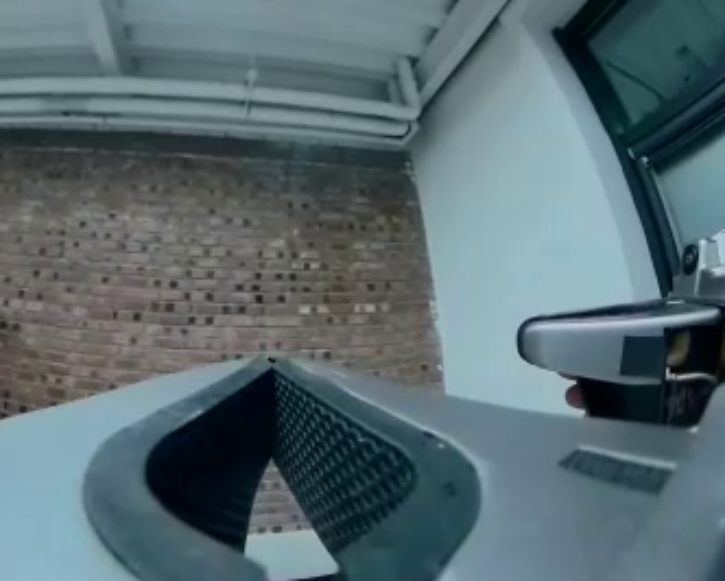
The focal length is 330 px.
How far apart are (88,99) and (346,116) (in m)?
1.39

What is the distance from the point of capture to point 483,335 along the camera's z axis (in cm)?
169.1

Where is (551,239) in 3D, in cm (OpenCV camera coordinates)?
(75.3, -16.8, 129.3)

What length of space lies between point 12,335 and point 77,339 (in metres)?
0.35

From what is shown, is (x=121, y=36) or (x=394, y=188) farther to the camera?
(x=394, y=188)

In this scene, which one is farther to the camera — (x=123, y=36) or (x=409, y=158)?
(x=409, y=158)

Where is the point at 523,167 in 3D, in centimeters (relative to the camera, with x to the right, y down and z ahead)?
(71.5, -49.1, 136.5)

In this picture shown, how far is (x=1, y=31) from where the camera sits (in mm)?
665

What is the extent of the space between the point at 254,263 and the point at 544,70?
1584 mm

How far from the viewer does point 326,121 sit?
1.59 meters

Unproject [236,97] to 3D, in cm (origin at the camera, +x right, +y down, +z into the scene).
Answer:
(-56.7, -90.9, 129.4)

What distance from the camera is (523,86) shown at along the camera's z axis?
1.26 m

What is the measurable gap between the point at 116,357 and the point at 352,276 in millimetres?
1252

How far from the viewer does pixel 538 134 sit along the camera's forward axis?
4.125 feet

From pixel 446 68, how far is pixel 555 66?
588 millimetres

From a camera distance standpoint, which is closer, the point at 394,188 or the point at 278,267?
the point at 278,267

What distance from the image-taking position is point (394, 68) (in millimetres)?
1727

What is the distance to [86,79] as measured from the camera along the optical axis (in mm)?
941

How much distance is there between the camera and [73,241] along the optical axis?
47.25 inches

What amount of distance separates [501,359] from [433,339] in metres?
0.46

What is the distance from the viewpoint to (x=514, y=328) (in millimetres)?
1525
